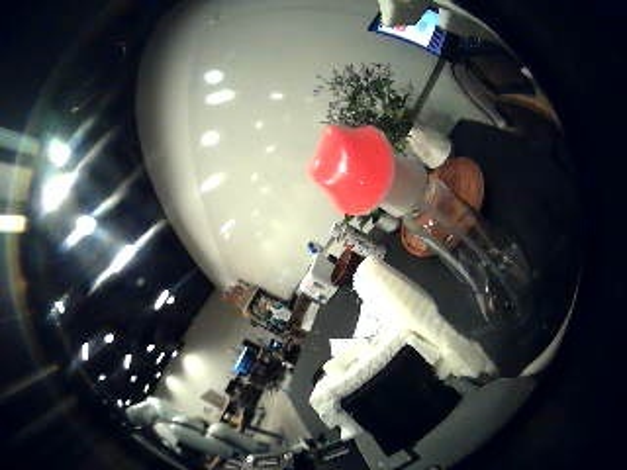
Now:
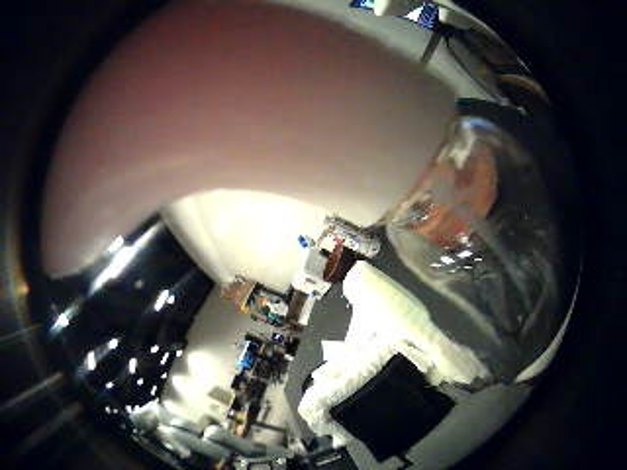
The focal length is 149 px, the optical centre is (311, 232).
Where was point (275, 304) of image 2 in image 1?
[277, 309]
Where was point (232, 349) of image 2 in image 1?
[229, 354]
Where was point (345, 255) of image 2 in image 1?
[353, 261]
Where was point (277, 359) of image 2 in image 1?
[275, 365]
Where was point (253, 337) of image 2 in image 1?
[251, 343]
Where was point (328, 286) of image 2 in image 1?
[334, 290]
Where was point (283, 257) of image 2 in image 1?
[288, 263]
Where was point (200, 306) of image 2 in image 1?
[199, 309]
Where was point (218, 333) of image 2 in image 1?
[215, 338]
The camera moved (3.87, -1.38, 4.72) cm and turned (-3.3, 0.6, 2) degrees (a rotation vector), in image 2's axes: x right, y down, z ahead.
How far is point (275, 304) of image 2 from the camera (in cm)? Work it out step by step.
Same point in image 1: (277, 309)
Lens distortion: too large to triangulate
Estimated depth: about 147.4 cm
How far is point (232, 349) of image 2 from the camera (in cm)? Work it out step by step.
Same point in image 1: (229, 354)
Lens distortion: too large to triangulate
Estimated depth: about 377.1 cm
